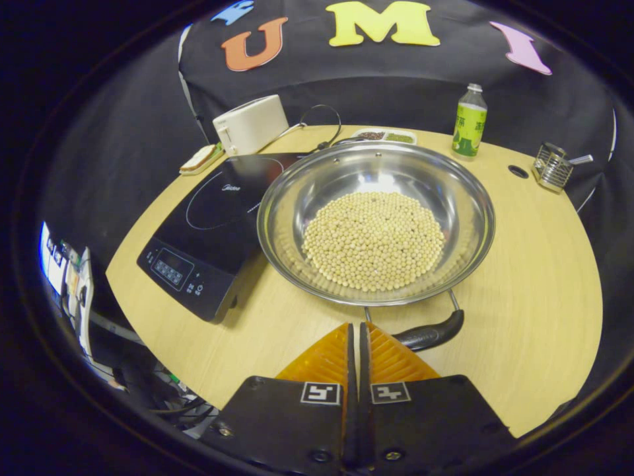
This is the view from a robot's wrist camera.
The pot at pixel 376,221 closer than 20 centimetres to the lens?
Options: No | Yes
No
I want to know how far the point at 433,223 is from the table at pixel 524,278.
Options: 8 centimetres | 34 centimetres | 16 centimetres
16 centimetres
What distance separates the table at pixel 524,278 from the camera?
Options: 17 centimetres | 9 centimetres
17 centimetres
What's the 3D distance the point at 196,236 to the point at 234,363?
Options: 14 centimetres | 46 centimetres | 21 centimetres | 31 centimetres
21 centimetres
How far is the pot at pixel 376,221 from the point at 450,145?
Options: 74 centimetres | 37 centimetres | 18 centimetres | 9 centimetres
37 centimetres
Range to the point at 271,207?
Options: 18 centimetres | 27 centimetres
27 centimetres
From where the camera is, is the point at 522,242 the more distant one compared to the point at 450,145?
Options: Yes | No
No
